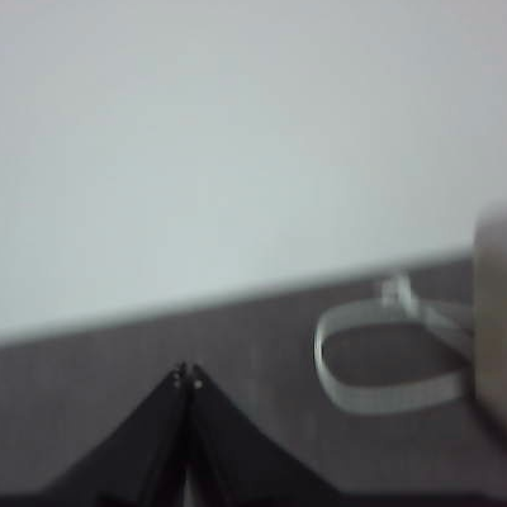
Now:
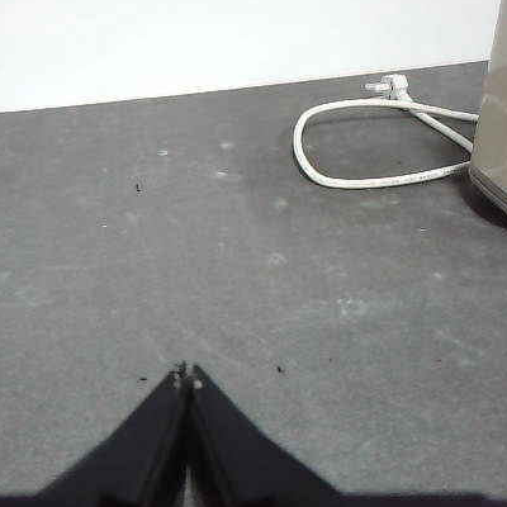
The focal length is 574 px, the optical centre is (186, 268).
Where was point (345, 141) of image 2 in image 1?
[359, 347]
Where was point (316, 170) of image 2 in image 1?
[335, 377]
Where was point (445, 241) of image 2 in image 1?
[459, 466]
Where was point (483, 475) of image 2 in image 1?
out of view
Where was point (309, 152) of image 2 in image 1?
[328, 361]
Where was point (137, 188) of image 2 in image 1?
hidden
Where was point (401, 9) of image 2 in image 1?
[395, 210]
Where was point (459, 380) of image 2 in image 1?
out of view
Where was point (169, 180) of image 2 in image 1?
hidden
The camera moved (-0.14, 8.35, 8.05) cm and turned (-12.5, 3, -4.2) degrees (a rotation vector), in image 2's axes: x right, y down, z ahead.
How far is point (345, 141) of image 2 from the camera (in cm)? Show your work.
Same point in image 1: (359, 347)
Lens distortion: small
Corrected for the turn = (359, 347) rotated by (12.5, -3, 4.2) degrees = (324, 232)
Disparity in y = 232 - 141 = 91 px
Pixels from centre = 232 - 268 = -36 px
Depth = (focal length * move down - pixels from centre * move ahead) / disparity = (574 * 8.35 - (-36) * 8.05) / 91 = (4792.9 - (-289.8)) / 91 = 5082.7 / 91 = 55.9 cm
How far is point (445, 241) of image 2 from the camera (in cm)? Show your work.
Same point in image 1: (459, 466)
Lens distortion: small
Corrected for the turn = (459, 466) rotated by (12.5, -3, 4.2) degrees = (401, 348)
Disparity in y = 348 - 241 = 107 px
Pixels from centre = 348 - 268 = 80 px
Depth = (focal length * move down - pixels from centre * move ahead) / disparity = (574 * 8.35 - 80 * 8.05) / 107 = (4792.9 - 644) / 107 = 4148.9 / 107 = 38.8 cm
